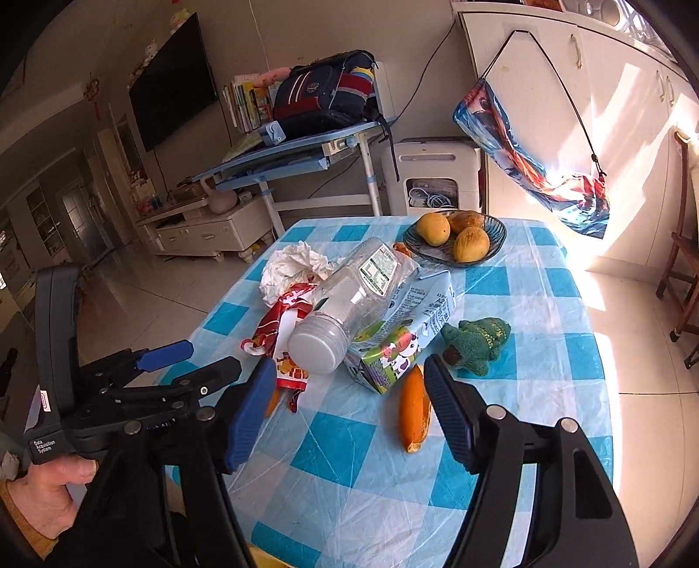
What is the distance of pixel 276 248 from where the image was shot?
0.477 m

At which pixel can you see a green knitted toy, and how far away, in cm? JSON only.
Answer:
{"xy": [478, 341], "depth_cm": 20.4}

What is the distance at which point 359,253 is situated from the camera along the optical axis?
9.51 inches

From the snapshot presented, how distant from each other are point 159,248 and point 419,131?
2198 mm

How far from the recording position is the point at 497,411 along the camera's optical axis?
71 millimetres

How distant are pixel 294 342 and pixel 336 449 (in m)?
0.093

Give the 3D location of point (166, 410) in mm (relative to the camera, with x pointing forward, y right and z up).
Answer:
(104, -93, -60)

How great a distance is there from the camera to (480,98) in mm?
580

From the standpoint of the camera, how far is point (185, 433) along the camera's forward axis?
6.2cm

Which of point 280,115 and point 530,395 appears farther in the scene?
point 280,115

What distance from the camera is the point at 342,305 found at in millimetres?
197

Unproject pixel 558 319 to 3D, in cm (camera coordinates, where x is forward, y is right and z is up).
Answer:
(21.6, 21.7, -2.7)

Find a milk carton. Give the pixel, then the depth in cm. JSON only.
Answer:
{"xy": [403, 332], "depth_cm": 20.5}

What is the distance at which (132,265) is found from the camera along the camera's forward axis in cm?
226.4

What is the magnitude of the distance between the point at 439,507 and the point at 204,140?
2069 millimetres

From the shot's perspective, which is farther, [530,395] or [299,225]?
[299,225]

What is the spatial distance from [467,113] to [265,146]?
27.85 inches

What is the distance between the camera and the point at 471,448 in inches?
2.51

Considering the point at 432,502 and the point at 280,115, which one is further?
the point at 280,115
